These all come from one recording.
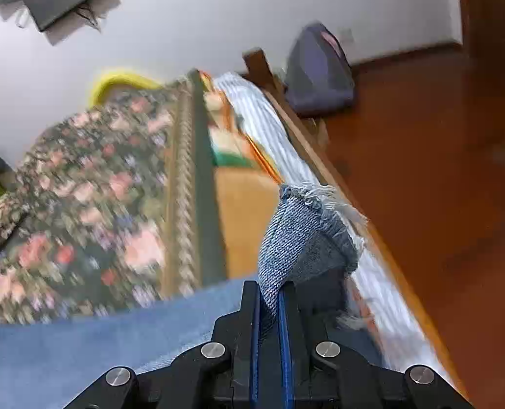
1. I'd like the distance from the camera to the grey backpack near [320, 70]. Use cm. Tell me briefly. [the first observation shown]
Maybe 131.2 cm.
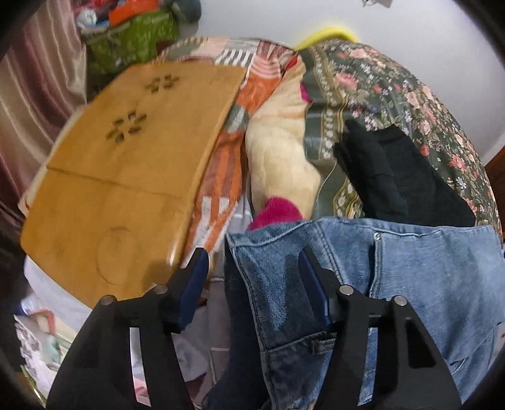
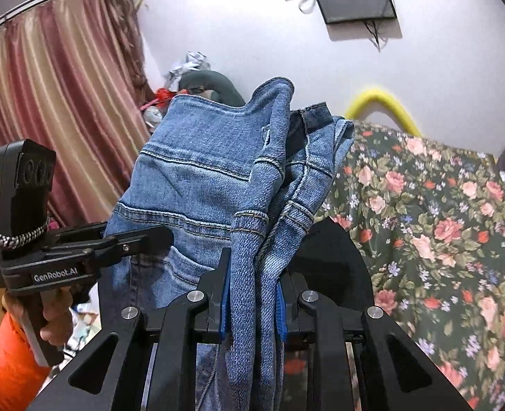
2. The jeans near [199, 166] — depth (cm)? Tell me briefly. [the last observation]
15.0 cm, roughly.
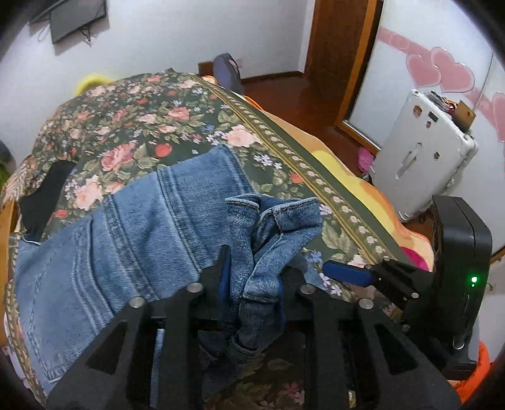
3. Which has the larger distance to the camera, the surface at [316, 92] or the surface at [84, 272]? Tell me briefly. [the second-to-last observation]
I'd go with the surface at [316, 92].
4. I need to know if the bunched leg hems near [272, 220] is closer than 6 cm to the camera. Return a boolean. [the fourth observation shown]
false
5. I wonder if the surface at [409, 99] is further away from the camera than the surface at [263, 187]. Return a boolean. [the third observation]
true
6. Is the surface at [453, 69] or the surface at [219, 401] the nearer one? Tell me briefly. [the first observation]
That would be the surface at [219, 401].
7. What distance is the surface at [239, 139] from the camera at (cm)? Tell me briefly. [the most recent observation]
Looks like 31.1 cm.
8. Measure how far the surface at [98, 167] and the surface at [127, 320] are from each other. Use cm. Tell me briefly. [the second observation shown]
roughly 25.9 cm
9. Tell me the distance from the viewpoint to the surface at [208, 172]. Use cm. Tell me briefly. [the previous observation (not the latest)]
Around 14.8 cm.
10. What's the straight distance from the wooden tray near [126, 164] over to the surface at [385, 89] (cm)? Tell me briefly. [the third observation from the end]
That's roughly 52.4 cm.
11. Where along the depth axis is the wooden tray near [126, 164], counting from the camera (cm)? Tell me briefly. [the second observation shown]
Depth: 22.2 cm.
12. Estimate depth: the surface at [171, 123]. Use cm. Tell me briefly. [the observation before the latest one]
17.8 cm, roughly.
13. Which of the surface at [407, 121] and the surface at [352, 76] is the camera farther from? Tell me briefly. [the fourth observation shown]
The surface at [352, 76] lies farther out.
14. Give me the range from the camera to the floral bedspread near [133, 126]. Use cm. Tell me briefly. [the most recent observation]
Estimated at 31.0 cm.
